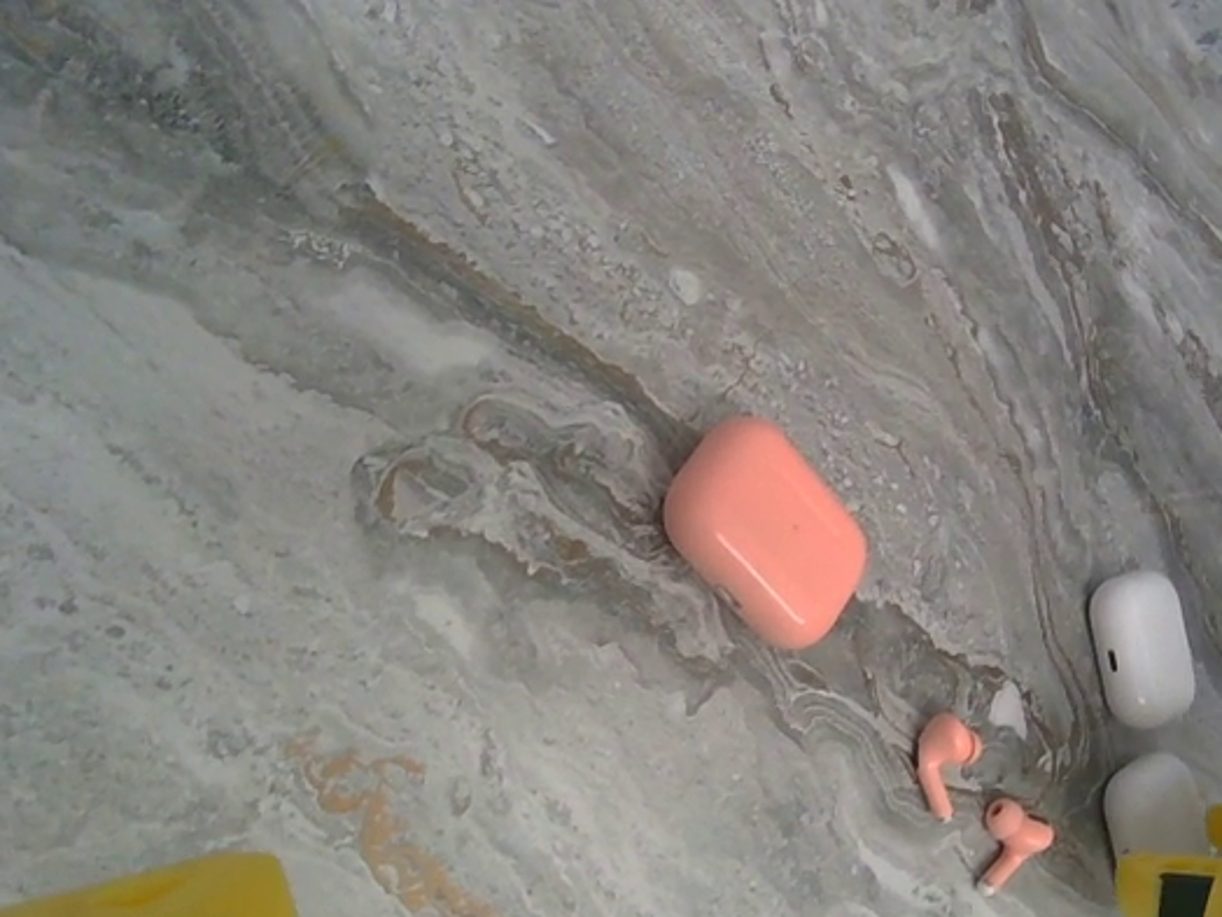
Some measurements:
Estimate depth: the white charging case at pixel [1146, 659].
Approximately 13.5 inches.

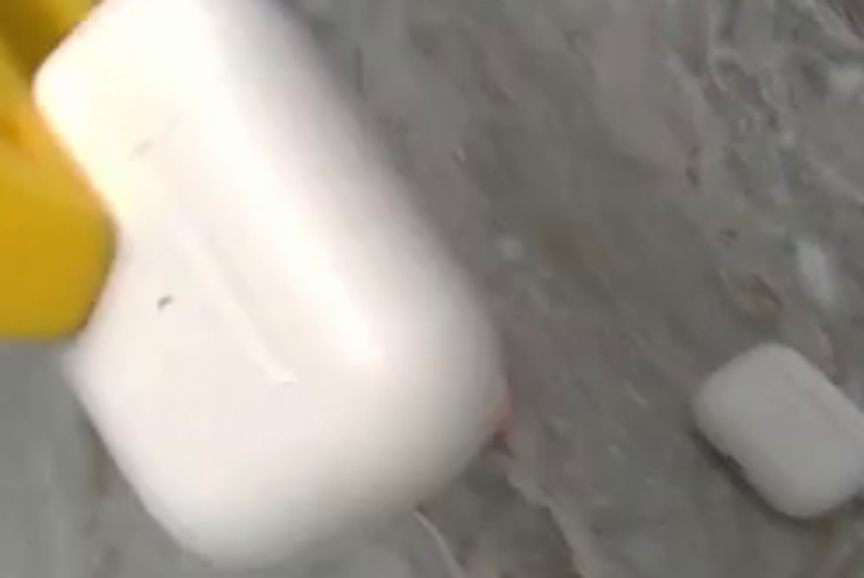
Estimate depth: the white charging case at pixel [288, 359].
Approximately 5.1 inches.

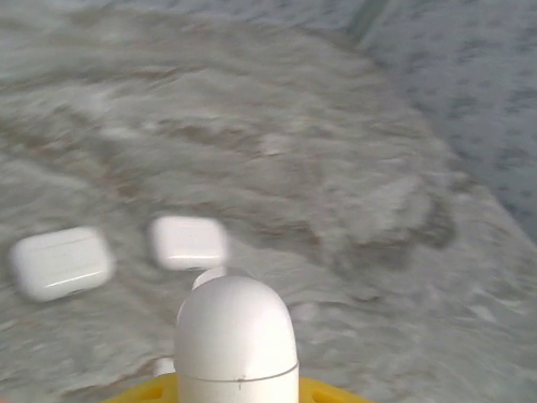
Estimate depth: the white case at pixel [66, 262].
Approximately 10.6 inches.

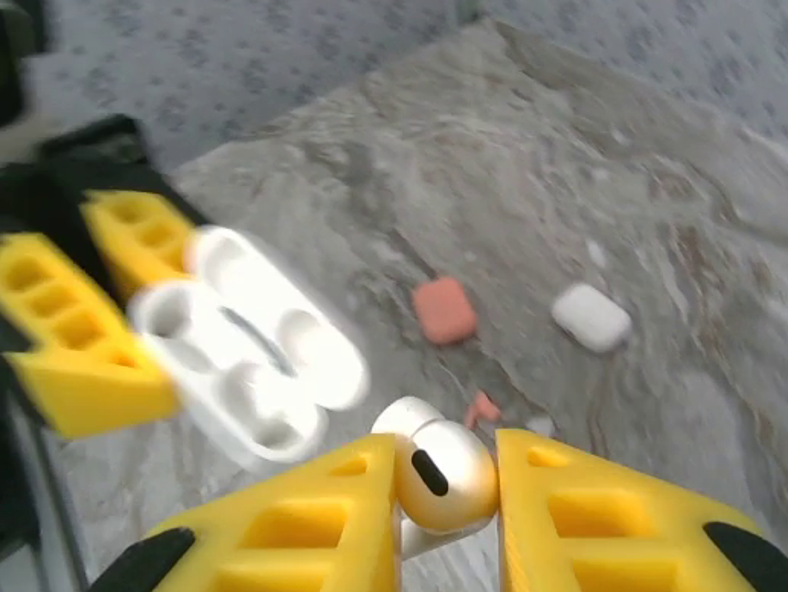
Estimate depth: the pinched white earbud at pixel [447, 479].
Approximately 3.2 inches.

